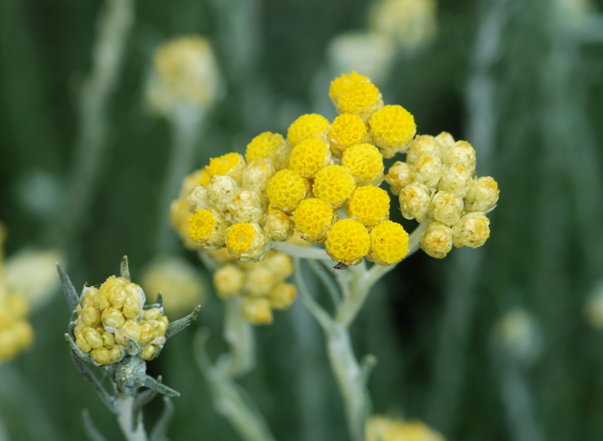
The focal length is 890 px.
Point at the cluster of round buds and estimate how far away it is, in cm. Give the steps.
Position in the image: (444, 193)
Edge pixels: (418, 135), (471, 247)
Size in the image = √((471 − 418)² + (247 − 135)²) = 124 px
Actual size ≈ 1.2 cm
Distance from the camera = focal length × actual size / size in the image = 890 × 1.2 / 124 = 8.6 cm
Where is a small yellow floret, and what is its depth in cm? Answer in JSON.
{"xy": [392, 129], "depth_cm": 8.6}
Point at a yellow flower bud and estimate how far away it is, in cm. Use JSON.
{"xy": [415, 201], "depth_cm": 8.4}
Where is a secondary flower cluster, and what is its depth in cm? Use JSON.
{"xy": [118, 323], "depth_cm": 7.8}
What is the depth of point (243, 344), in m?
0.104
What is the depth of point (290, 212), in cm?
8.5
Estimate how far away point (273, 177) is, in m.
0.084
